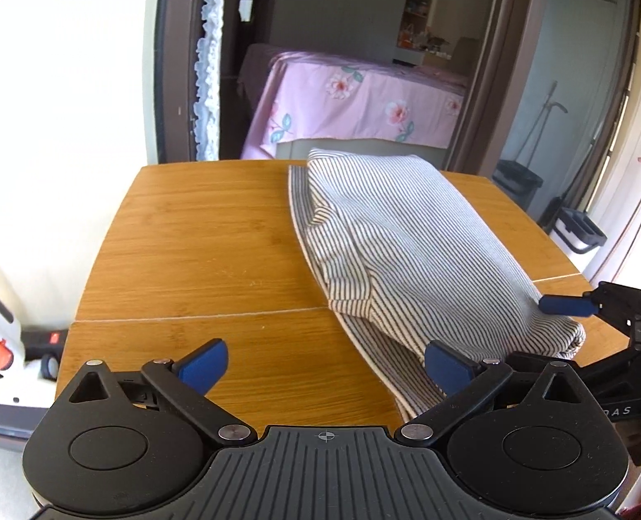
- Can you measure the spot at 349,34 to the black-and-white striped garment at 407,243? Reply in plain English.
- From the spot at 349,34 to the black-and-white striped garment at 407,243 it is 3392 mm.
- Distance, the pink floral cover at 357,106 to the wooden table at 200,243? Reply in plain English.
- Going straight from the pink floral cover at 357,106 to the wooden table at 200,243 covers 1137 mm.
- How far from the camera would you say the pink floral cover at 357,106 is? Reply in plain English.
- Relative to the camera, the pink floral cover at 357,106 sits at a depth of 1183 mm.
- What's the as-the-crow-flies distance from the spot at 420,377 to the spot at 521,111? Reply in plain English.
- Going straight from the spot at 420,377 to the spot at 521,111 covers 1701 mm.
